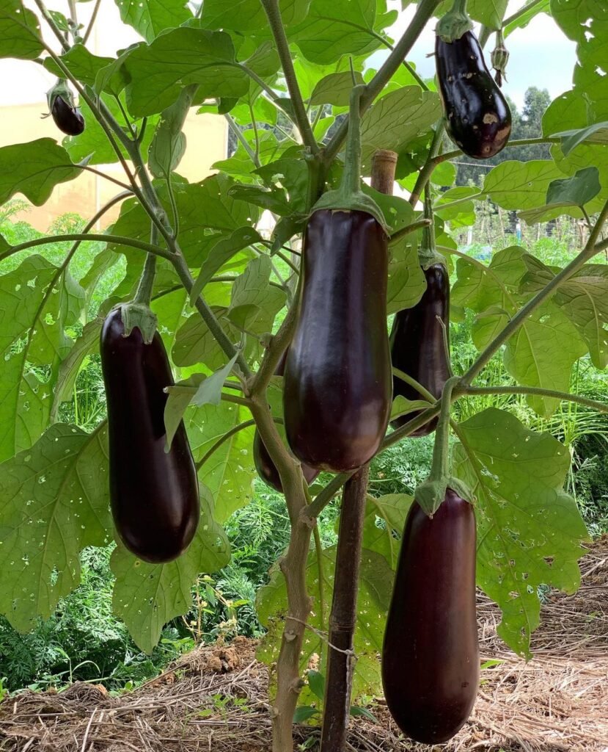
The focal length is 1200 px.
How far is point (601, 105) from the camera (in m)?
0.889
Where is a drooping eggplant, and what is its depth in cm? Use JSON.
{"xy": [340, 327], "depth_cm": 69.2}
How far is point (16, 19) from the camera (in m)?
0.879
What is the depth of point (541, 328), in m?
1.146
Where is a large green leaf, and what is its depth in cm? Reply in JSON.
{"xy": [519, 515], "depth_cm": 102.0}
